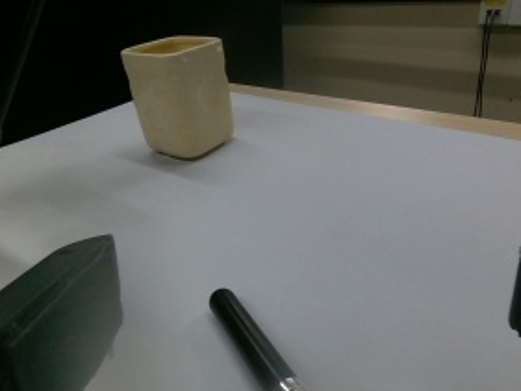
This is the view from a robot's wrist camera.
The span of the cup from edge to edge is 0.101 m.
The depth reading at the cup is 0.385 m.
